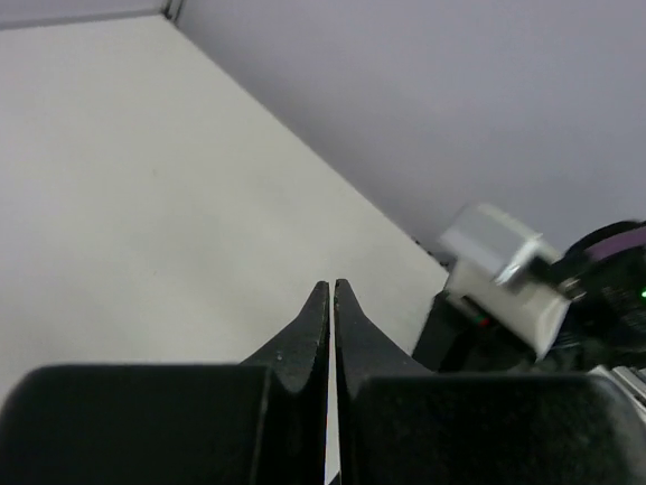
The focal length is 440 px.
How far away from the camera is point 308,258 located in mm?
625

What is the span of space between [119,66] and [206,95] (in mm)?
134

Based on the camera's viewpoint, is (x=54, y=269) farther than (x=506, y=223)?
Yes

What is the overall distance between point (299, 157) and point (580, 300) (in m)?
0.580

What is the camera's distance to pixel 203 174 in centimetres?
61.6

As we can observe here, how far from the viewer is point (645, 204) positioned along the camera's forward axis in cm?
65.4

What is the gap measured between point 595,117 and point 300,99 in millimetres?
493

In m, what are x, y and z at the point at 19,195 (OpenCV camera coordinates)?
(-0.315, -0.049, 0.460)

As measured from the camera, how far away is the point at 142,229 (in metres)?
0.512

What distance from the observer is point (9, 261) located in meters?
0.416

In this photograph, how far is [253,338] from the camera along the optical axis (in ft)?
1.651

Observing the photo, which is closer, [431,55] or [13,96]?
[13,96]

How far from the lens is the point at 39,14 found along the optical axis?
636 mm

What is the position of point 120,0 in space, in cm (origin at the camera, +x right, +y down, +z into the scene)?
(-34.4, -41.1, 74.1)

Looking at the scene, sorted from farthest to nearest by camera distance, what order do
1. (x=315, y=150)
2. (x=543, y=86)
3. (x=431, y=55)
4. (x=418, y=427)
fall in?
(x=315, y=150)
(x=431, y=55)
(x=543, y=86)
(x=418, y=427)

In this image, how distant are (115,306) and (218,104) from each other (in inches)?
16.13

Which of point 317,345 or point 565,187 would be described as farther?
point 565,187

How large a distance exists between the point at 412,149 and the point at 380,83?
0.128m

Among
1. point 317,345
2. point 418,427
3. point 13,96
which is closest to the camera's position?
point 418,427

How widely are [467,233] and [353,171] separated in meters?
0.665

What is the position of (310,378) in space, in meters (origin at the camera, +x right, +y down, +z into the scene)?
(-0.002, 0.022, 0.073)

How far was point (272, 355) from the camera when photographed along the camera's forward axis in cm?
8.7

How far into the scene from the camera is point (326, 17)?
73.2cm
